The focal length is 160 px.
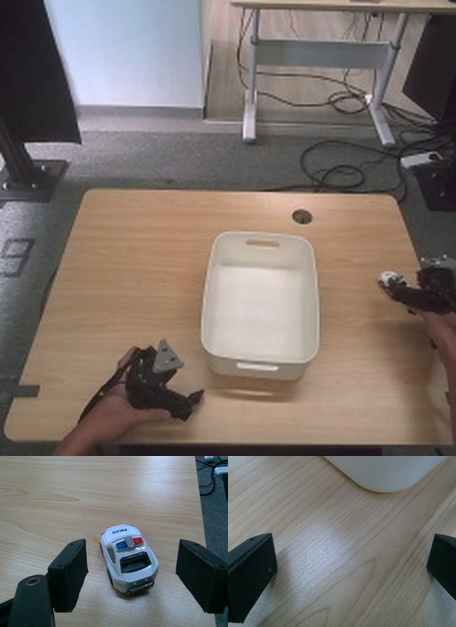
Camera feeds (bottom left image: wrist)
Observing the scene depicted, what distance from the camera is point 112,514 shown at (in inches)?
7.27

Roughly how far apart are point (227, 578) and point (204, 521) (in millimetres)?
1070

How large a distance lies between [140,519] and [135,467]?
10.3 centimetres

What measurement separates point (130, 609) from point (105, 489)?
0.152m

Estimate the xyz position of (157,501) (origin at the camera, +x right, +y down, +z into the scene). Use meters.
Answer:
(0.055, -0.051, 0.194)

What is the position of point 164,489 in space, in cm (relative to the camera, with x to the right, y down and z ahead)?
(6.7, -6.9, 20.5)

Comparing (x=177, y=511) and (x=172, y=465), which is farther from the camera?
(x=172, y=465)

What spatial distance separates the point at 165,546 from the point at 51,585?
4.78 inches

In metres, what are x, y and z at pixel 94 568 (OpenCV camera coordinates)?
(-0.019, 0.026, 0.149)

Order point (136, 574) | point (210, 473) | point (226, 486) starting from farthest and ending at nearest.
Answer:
point (210, 473)
point (226, 486)
point (136, 574)

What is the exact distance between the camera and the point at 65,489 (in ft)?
0.688

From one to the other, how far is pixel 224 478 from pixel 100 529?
4.676 feet

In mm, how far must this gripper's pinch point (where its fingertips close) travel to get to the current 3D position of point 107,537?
36

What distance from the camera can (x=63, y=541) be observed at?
0.545 feet

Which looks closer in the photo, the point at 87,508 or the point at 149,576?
the point at 149,576

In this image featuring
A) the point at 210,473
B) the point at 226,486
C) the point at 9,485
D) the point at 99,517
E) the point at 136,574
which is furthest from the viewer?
the point at 210,473

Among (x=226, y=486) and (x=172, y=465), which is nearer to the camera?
(x=172, y=465)

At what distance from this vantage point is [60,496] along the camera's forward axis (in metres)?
0.203

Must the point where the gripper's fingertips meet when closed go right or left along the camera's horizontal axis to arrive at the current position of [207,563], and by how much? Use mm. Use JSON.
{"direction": "right", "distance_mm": 31}

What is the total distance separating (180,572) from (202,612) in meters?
0.059

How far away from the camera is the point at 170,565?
0.147 m

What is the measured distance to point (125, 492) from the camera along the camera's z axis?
203 mm

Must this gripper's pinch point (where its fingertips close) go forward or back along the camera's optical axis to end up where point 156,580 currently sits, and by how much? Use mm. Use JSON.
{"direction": "forward", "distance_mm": 28}

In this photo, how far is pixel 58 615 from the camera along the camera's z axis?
0.417ft

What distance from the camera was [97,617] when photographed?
0.126 m

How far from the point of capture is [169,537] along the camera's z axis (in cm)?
16.4

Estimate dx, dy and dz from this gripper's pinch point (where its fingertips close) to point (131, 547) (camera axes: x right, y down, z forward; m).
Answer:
(0.001, -0.002, 0.003)
